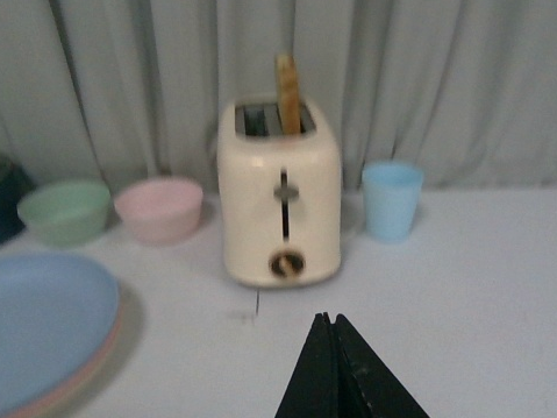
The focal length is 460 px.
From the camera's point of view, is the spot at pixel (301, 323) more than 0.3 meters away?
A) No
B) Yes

B) Yes

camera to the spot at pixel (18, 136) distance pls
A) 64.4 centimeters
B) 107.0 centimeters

A) 64.4 centimeters

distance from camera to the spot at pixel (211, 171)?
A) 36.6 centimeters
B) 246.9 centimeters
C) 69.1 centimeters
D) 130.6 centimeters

C) 69.1 centimeters

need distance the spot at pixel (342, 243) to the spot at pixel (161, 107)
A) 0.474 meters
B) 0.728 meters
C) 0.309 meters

C) 0.309 meters

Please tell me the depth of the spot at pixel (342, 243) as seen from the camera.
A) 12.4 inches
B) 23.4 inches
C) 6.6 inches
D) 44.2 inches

B) 23.4 inches

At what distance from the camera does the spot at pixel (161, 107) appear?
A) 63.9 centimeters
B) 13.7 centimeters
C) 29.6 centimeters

A) 63.9 centimeters

